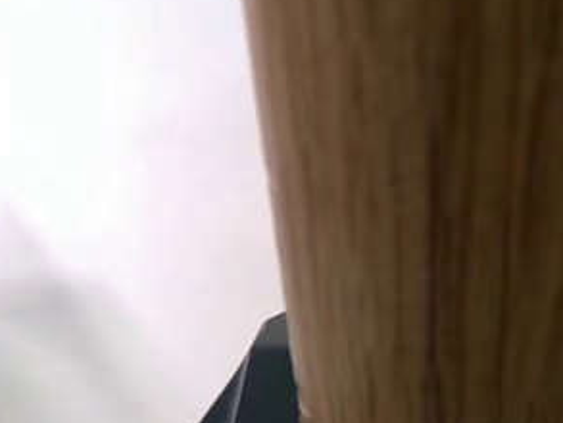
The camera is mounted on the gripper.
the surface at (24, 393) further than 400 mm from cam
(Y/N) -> N
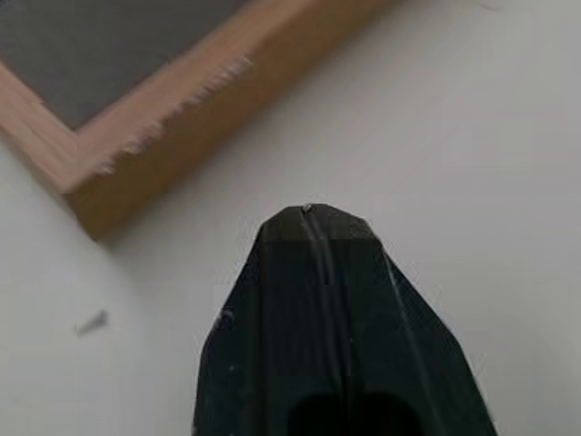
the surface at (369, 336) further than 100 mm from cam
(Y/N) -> N
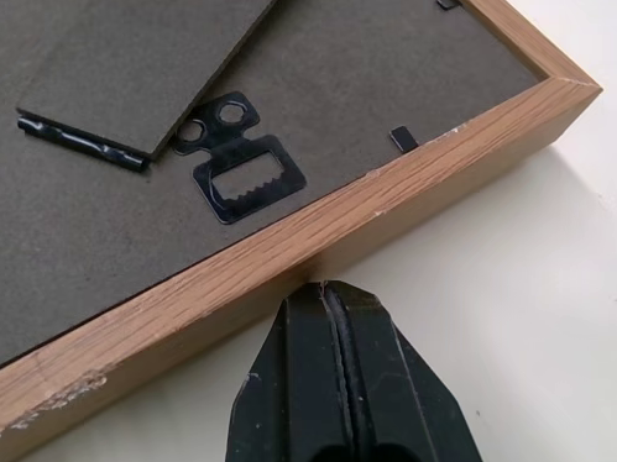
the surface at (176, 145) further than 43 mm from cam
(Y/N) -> Y
